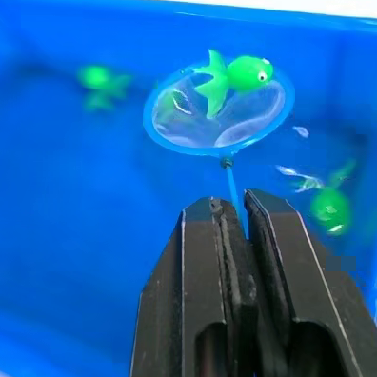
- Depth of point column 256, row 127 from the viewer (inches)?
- 6.9 inches
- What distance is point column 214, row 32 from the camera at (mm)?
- 208 millimetres
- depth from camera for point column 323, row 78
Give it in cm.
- 20.2 centimetres
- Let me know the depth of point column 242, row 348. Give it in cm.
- 6.1 centimetres
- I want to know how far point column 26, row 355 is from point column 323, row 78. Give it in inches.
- 7.6 inches
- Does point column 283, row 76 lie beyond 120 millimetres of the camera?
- yes
